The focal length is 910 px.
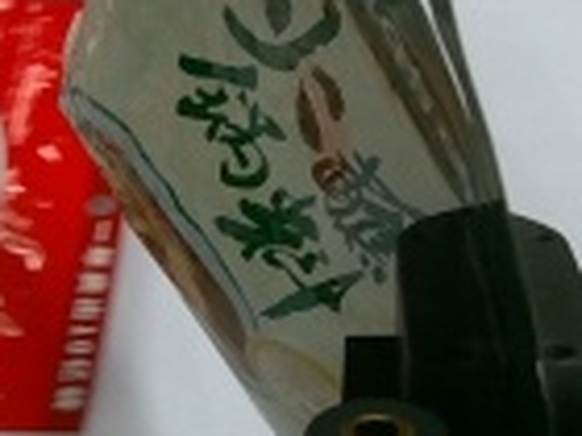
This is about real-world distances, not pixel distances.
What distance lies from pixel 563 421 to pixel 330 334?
0.232 ft

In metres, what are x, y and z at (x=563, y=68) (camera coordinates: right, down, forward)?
(0.129, -0.071, 0.415)

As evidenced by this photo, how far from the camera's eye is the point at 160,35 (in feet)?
0.441

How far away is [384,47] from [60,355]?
21.6 cm

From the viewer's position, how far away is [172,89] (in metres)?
0.138

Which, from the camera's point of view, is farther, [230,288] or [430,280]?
[230,288]

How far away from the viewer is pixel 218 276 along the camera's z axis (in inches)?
6.22

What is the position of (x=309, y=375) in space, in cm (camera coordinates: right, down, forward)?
(0.4, 2.7, 15.5)

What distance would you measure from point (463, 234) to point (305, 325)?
0.054 meters

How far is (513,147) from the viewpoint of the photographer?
0.392 meters

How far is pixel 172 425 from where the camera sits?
0.313m

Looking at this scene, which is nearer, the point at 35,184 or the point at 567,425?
the point at 567,425

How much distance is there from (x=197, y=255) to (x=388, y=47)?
6.9 cm

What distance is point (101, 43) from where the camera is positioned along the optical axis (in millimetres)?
146

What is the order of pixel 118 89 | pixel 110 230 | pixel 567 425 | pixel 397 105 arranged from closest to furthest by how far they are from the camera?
1. pixel 567 425
2. pixel 397 105
3. pixel 118 89
4. pixel 110 230

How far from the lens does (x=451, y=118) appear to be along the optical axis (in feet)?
0.333

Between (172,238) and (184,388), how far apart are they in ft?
0.547

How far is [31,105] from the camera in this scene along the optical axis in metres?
0.325

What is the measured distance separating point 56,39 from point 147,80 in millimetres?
208

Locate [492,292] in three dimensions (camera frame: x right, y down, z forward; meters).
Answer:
(0.020, 0.007, 0.089)

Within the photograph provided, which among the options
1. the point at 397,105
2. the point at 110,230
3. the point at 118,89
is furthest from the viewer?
the point at 110,230

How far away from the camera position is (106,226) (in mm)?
312
